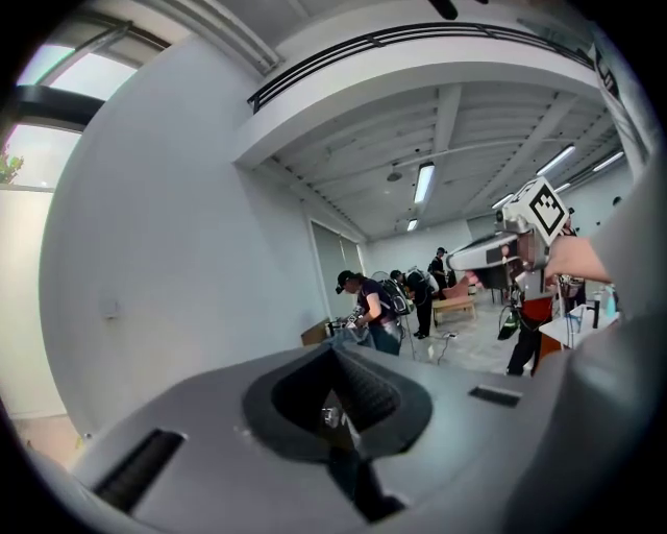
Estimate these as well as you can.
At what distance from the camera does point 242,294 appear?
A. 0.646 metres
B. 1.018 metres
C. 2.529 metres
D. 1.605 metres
B. 1.018 metres
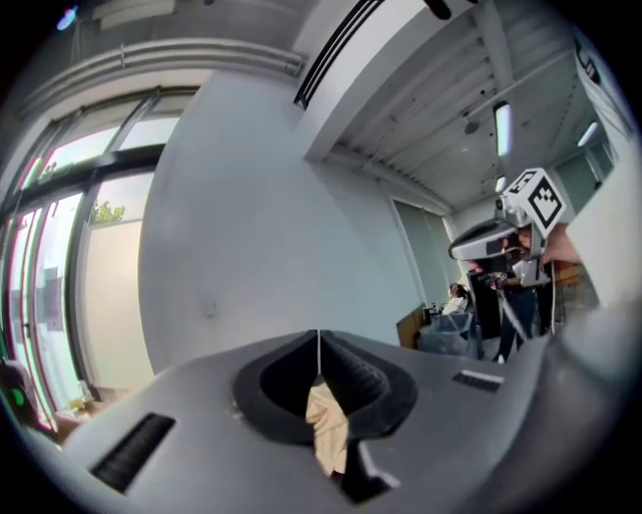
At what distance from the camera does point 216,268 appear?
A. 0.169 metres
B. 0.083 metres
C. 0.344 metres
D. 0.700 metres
D. 0.700 metres
